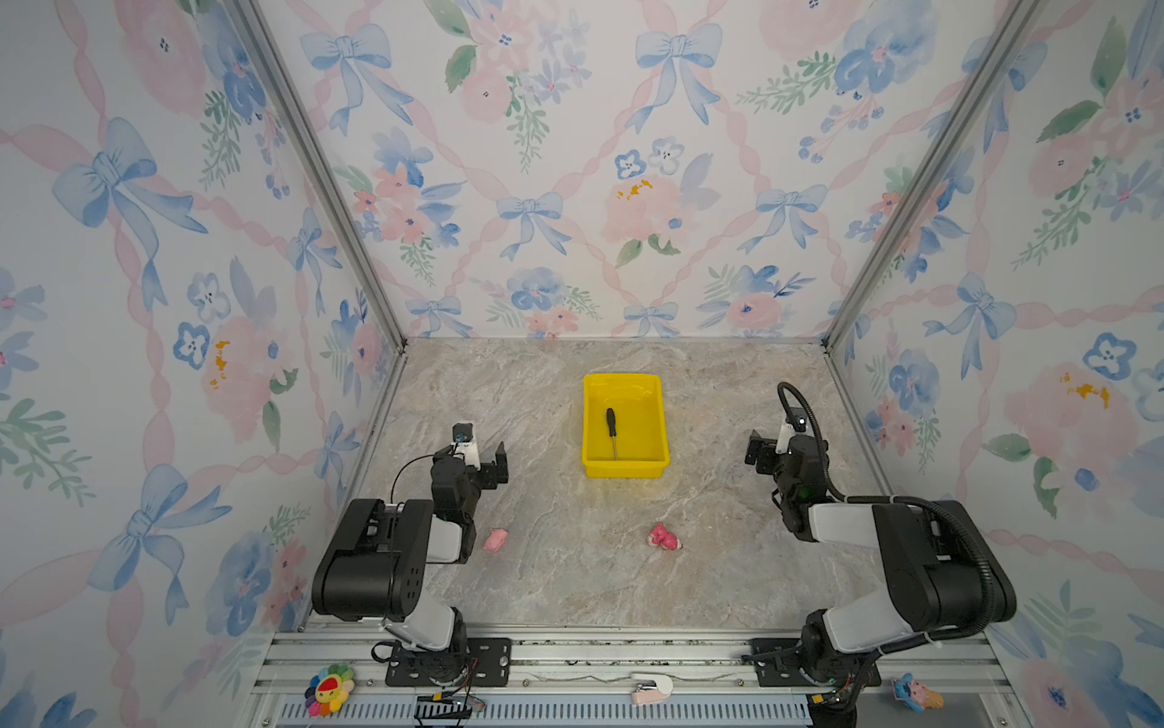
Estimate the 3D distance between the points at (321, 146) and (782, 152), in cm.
89.3
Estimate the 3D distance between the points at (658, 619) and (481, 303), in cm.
83.4
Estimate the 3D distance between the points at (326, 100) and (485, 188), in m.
0.30
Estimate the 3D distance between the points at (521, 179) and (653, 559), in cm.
79.9
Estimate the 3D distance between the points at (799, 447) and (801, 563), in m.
0.27
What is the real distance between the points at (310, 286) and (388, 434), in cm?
35.6
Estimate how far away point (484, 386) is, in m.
1.13
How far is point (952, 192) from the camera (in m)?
0.85
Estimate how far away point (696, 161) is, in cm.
90.1
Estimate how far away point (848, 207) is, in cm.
96.3
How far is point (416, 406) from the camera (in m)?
1.10
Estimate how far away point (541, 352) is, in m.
1.21
